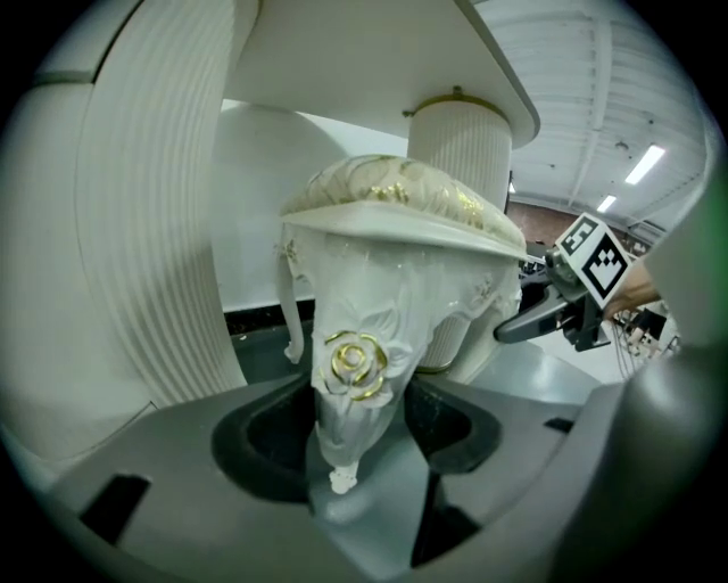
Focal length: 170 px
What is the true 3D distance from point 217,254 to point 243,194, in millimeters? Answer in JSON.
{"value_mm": 189}
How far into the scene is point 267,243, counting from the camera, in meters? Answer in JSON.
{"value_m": 0.480}
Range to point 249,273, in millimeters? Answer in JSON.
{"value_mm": 485}
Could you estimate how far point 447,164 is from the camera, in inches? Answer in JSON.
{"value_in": 11.2}
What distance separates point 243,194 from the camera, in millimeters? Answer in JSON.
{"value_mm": 382}
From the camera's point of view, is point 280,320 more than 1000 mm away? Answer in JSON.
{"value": false}
